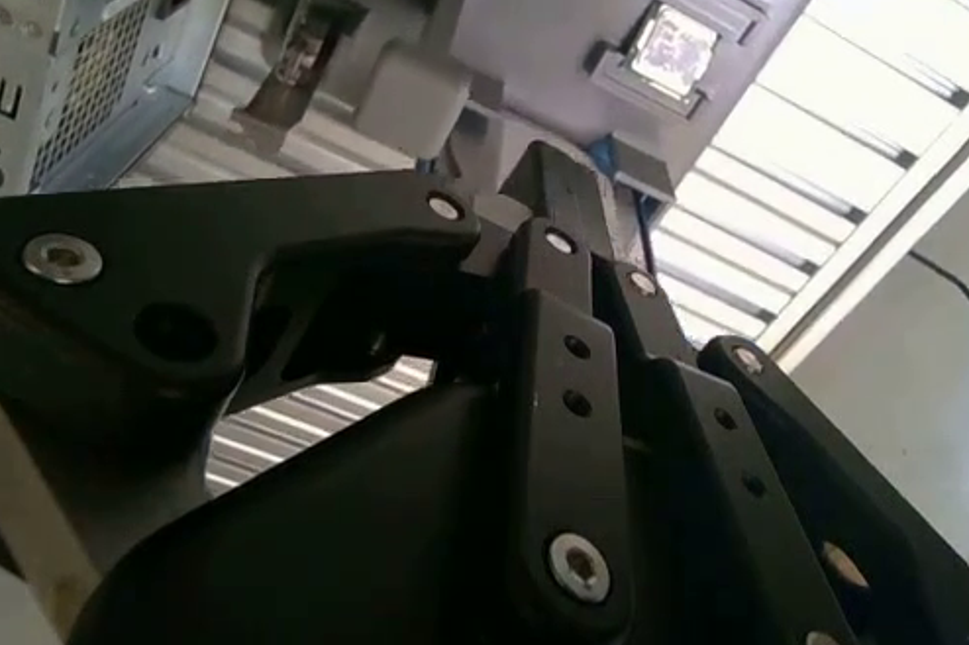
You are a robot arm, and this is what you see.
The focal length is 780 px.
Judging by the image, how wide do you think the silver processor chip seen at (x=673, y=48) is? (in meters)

0.036

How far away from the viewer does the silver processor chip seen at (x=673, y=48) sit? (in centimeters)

35.5

